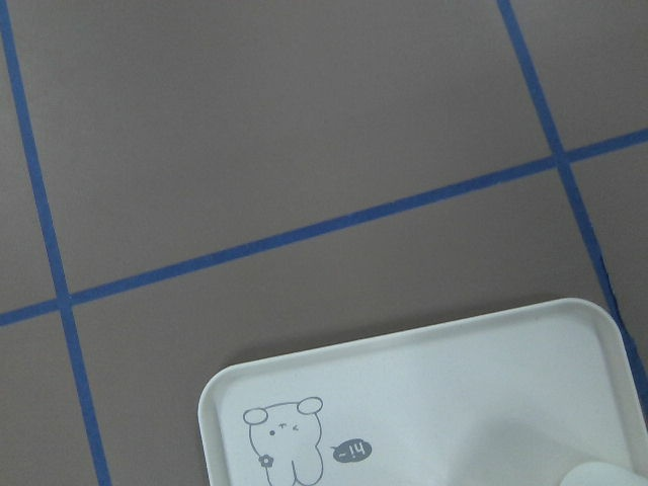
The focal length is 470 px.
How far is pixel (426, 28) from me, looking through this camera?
0.375 m from the camera.
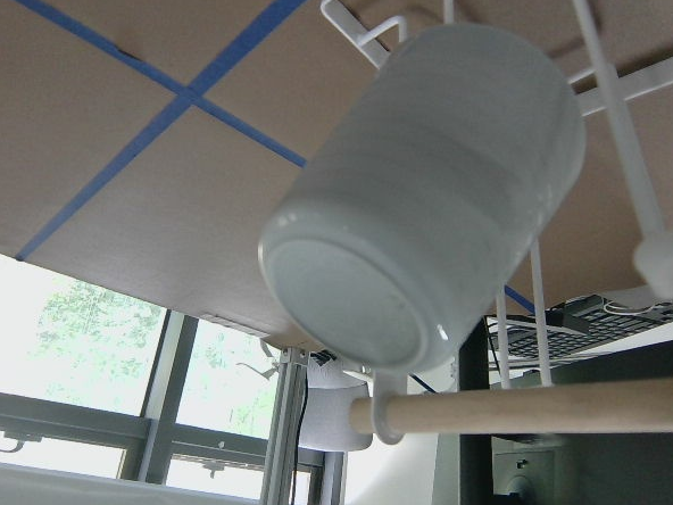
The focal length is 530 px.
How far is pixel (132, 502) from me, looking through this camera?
1.697 m from the camera.
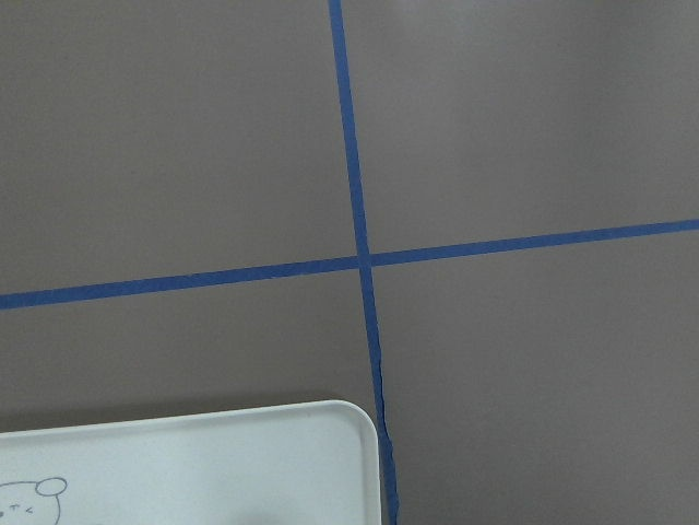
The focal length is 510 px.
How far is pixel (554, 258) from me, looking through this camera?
0.444 m from the camera.
